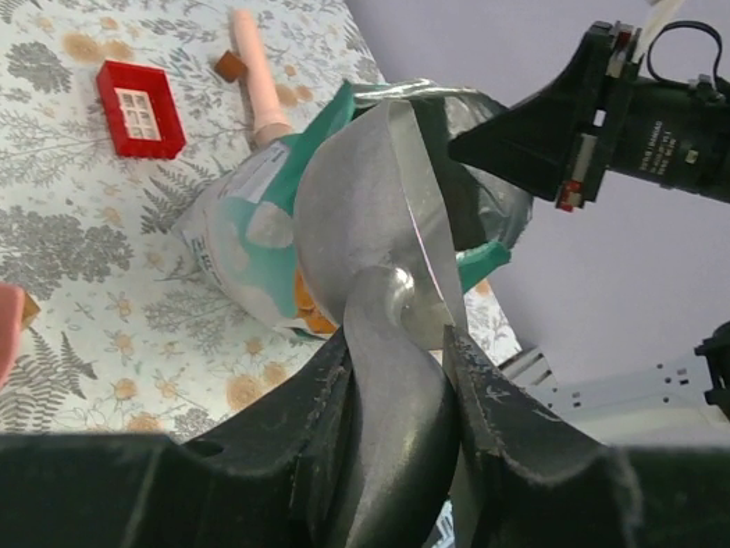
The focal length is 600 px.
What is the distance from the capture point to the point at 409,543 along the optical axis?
94 millimetres

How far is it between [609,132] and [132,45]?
595mm

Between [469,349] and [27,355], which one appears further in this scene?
[27,355]

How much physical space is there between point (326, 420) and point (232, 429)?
0.51 inches

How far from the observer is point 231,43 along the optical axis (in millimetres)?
817

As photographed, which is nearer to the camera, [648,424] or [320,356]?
[320,356]

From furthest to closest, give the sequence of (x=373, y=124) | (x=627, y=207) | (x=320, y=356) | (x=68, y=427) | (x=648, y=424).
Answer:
(x=627, y=207), (x=648, y=424), (x=68, y=427), (x=373, y=124), (x=320, y=356)

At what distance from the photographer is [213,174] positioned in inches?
27.70

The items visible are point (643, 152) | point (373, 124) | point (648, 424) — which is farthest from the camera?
point (648, 424)

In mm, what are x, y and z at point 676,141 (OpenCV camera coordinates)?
(169, -72, 310)

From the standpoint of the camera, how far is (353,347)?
0.122m

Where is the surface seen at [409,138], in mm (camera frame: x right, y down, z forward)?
(13, -38, 167)

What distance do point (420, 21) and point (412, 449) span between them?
3.291 feet

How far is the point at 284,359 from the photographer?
656 mm

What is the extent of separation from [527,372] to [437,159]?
61.8cm

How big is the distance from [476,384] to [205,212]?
49.9 centimetres

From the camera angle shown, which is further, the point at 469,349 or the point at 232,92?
the point at 232,92

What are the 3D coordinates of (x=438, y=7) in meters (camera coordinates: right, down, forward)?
(0.122, -0.438, 0.963)

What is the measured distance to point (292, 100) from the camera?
84.8 cm

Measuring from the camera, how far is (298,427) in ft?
0.276

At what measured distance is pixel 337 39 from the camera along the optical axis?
3.231 feet

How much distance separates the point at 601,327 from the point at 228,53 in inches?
26.02

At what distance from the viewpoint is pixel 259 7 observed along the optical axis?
2.913 feet
